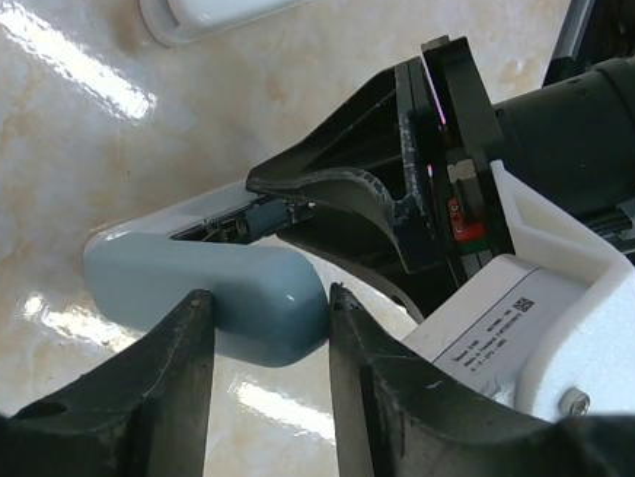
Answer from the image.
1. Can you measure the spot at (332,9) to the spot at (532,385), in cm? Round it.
25 cm
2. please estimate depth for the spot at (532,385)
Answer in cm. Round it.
10 cm
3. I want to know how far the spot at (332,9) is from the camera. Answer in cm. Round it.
30 cm
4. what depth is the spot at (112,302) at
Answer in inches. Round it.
8 in
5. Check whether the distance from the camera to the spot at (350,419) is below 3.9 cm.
no
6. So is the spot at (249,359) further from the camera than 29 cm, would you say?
no
